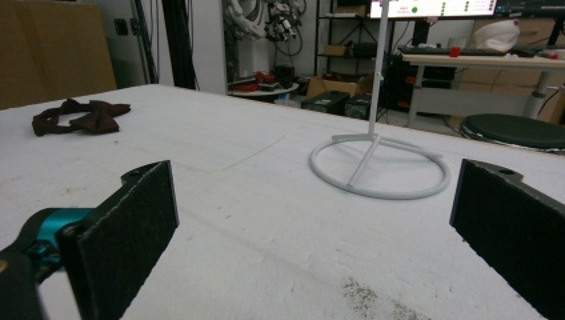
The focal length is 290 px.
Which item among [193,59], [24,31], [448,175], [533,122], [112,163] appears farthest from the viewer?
[193,59]

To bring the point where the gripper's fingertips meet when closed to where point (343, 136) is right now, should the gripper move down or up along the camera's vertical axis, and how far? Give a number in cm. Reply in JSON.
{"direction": "up", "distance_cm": 3.3}

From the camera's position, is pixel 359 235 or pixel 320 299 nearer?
pixel 320 299

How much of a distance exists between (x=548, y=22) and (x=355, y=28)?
1.813m

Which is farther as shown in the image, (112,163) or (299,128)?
(299,128)

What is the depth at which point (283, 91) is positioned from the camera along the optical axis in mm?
3061

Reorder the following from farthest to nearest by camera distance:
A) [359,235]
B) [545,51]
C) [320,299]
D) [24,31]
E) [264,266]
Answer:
1. [24,31]
2. [545,51]
3. [359,235]
4. [264,266]
5. [320,299]

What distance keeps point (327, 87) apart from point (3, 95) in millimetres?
2235

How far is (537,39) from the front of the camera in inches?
64.54

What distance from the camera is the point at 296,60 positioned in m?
3.585

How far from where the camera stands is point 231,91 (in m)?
2.982

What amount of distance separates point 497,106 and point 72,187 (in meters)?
1.917

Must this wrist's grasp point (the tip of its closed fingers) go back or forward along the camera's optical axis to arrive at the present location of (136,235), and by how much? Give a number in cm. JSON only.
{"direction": "back", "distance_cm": 4.1}

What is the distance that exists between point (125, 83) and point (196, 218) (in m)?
2.449

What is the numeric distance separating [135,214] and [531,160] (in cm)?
38.2

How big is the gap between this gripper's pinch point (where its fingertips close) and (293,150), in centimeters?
22.3

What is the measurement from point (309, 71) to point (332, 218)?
11.590ft

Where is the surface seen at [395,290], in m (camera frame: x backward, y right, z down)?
(-0.160, 0.062, 0.072)

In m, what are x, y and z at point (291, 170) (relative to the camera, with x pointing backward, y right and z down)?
(-0.289, 0.008, 0.011)

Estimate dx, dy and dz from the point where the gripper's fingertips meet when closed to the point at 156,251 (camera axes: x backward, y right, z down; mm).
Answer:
(30, -45, 20)

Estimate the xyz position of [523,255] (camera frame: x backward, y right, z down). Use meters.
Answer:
(-0.064, 0.054, 0.021)

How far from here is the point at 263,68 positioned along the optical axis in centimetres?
327.2

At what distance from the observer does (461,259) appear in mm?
180

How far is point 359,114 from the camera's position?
5.756 ft

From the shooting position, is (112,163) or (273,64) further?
(273,64)

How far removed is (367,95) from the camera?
1.943 meters

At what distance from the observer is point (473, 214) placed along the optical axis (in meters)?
0.079
